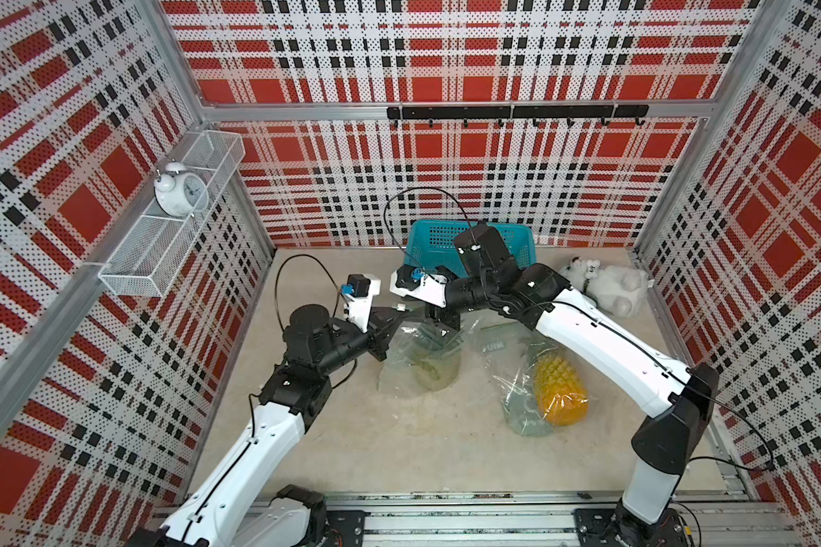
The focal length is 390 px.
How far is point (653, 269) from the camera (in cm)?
123.1
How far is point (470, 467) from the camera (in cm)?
83.3
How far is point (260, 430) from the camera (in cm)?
50.6
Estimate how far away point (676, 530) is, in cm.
74.6
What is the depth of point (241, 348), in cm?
102.3
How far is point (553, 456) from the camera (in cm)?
84.0
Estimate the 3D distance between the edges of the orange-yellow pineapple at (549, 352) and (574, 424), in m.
0.162
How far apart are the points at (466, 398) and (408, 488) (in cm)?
22.9
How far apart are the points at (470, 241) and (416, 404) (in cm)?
51.1
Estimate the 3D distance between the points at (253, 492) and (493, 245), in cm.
43.2
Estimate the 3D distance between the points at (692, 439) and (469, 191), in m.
0.845
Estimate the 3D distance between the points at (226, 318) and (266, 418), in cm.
63.3
